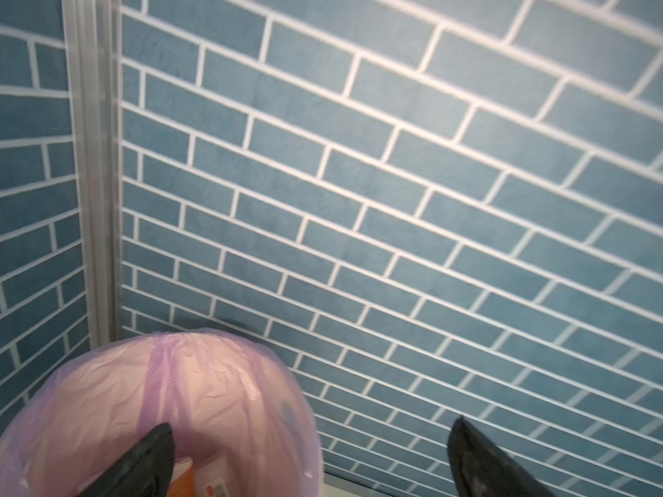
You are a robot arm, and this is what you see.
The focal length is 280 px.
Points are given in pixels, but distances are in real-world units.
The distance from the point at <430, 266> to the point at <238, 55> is 31.4 cm.
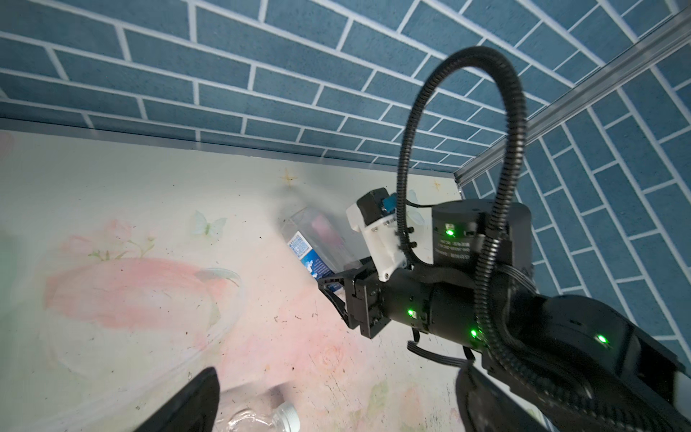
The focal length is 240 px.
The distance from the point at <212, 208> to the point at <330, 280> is 19.2 cm.
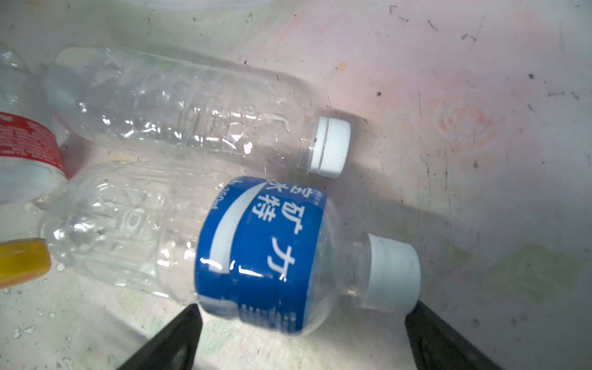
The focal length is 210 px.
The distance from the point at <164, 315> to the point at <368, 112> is 19.0 cm.
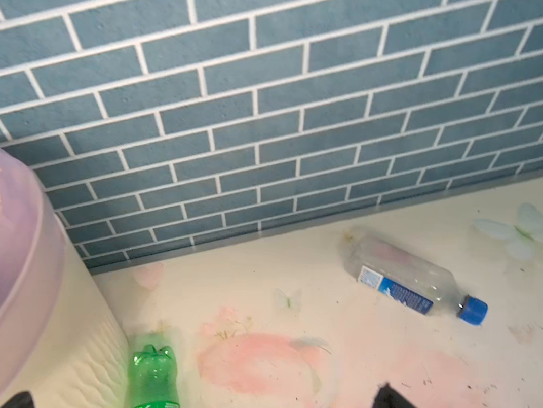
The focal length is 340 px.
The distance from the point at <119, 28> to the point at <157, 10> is 4.4 cm.
